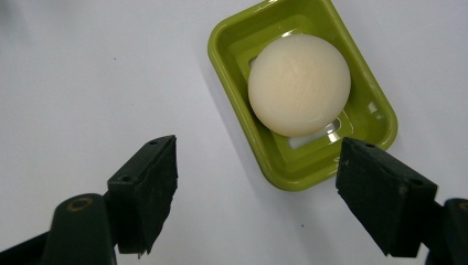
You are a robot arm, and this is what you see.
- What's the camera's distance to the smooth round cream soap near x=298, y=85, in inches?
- 5.8 in.
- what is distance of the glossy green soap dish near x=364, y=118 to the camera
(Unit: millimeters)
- 170 mm.
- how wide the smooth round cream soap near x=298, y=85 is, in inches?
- 2.6 in.
